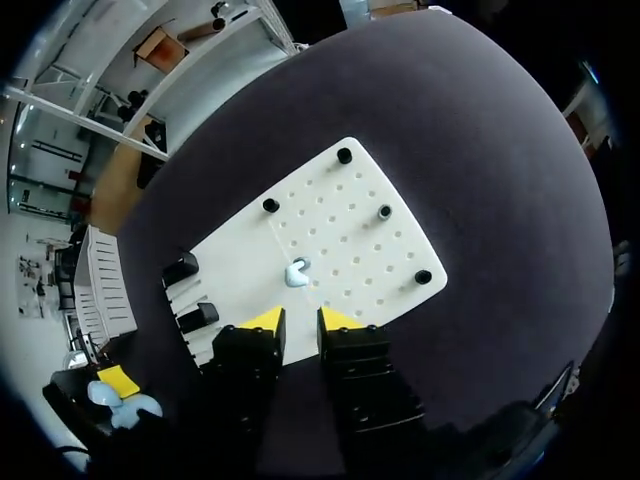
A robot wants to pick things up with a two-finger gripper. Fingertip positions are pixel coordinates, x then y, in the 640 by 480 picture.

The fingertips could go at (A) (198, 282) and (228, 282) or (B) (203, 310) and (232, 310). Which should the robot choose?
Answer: B

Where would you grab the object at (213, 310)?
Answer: [[215, 280], [219, 338]]

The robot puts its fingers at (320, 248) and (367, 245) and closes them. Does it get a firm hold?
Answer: No

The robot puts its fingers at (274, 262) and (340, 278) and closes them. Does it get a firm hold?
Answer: Yes

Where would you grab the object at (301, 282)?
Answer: [[284, 270], [328, 270]]

